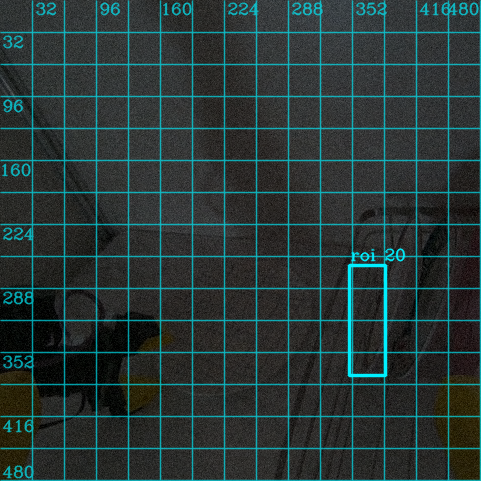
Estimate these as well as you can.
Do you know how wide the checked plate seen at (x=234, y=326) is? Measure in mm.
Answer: 247mm.
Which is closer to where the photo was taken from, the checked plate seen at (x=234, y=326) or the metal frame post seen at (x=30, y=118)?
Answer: The checked plate.
